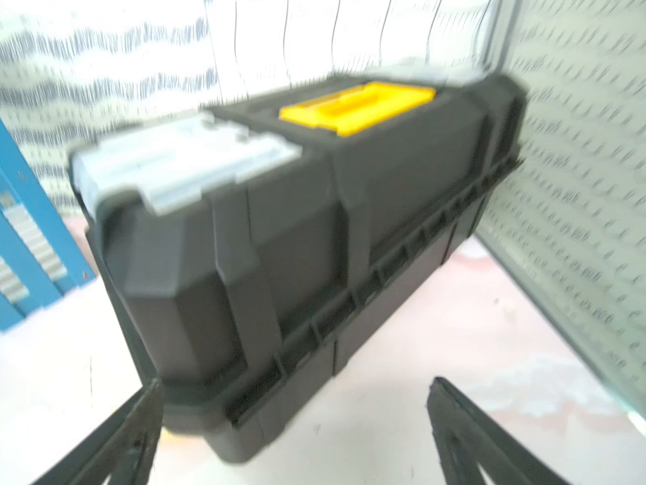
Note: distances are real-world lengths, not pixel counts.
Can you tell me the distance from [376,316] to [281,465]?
4.89 inches

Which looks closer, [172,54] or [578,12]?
[578,12]

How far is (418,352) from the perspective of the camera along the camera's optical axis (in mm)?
265

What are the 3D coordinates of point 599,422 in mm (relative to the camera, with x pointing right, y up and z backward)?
(200, -123, -232)

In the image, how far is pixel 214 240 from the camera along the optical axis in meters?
0.10

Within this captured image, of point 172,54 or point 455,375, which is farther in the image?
point 172,54

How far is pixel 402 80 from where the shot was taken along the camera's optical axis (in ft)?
0.93

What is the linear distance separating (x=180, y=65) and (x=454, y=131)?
375 millimetres

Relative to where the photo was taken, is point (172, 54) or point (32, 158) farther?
point (32, 158)

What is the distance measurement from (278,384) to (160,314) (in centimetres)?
6.5

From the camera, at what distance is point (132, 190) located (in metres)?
0.11

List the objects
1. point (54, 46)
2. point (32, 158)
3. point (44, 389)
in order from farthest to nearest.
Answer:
point (32, 158) > point (54, 46) > point (44, 389)

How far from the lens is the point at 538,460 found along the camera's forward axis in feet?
0.22

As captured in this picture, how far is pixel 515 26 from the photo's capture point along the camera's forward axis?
392 millimetres

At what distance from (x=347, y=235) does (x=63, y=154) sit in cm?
54.0

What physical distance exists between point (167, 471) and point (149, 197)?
0.622ft

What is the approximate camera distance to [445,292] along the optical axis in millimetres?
319

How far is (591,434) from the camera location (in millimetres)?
225

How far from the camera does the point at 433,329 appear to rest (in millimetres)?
285

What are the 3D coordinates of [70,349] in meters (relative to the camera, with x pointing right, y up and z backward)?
(-0.249, -0.098, -0.250)

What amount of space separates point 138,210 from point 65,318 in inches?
11.04

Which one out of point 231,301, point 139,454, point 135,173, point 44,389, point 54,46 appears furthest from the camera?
point 54,46

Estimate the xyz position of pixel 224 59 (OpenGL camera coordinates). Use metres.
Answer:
(-0.142, 0.243, -0.380)
